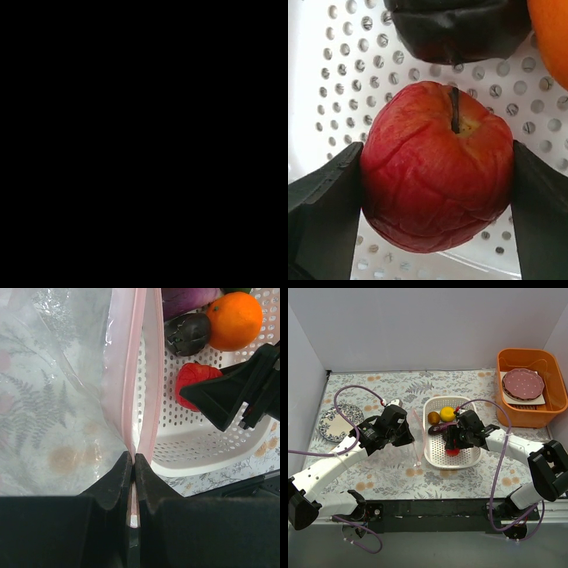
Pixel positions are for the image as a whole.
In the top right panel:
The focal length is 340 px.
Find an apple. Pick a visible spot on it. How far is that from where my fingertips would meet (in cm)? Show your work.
Where the fingertips would meet: at (438, 150), depth ≈ 14.9 cm
Apple: at (437, 172), depth ≈ 10.9 cm
Ahead = object depth − fingertip depth = 10.9 − 14.9 = -4.0 cm
Right of the fingertips ≈ 0.0 cm
Down from the fingertips ≈ 0.2 cm
Straight-line distance = √(ahead² + right² + down²) = √((-4.0)² + 0.0² + 0.2²) = 4.0 cm
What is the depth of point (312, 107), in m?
0.21
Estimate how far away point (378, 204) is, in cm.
11.6
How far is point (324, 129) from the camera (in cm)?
20.9
